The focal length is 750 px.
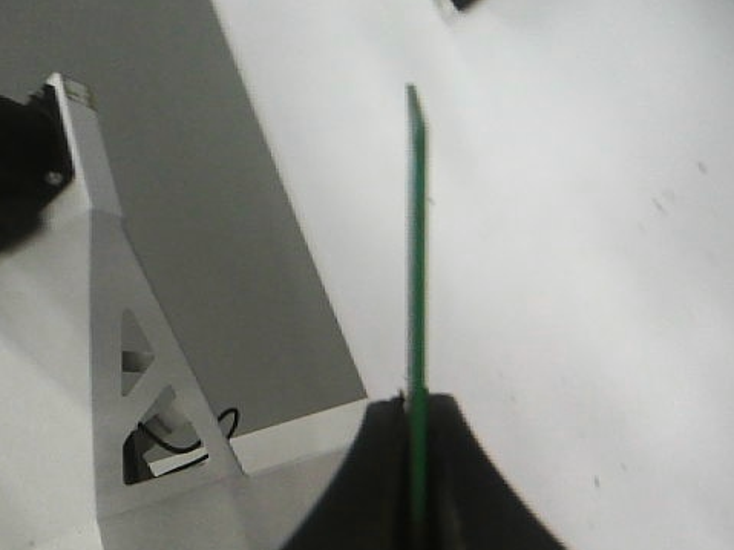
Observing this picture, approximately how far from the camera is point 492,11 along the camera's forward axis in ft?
0.936

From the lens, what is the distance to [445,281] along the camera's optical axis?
26.9 centimetres

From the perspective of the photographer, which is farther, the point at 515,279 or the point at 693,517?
the point at 515,279

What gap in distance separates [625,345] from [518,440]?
0.149ft

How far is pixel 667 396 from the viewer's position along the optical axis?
216mm

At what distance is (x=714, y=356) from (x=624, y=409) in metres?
0.030

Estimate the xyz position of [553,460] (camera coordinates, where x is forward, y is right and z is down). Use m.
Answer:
(0.232, 0.057, 0.057)

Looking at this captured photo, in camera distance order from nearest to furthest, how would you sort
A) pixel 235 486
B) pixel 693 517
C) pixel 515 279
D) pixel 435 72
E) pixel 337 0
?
pixel 693 517 < pixel 515 279 < pixel 435 72 < pixel 337 0 < pixel 235 486

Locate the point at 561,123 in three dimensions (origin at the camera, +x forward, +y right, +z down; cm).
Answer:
(25.6, 6.7, -5.2)

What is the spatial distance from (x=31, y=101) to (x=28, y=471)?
9.00 inches

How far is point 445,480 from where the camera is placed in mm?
87

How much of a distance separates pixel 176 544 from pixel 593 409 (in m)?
0.358

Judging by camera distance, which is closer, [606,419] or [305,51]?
[606,419]

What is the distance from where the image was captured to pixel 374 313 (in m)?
0.284

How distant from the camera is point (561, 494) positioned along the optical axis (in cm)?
22.8

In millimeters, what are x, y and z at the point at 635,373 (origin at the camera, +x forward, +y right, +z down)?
(223, 80, 29)

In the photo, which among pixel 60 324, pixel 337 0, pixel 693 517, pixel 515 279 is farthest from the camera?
pixel 60 324

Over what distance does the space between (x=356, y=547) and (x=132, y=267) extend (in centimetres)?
38.8

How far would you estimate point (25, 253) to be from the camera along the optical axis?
1.457 feet

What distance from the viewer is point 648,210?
0.758ft

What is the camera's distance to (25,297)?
17.82 inches

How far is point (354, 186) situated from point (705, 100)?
13.4 cm

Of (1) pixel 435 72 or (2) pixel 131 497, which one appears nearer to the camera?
(1) pixel 435 72
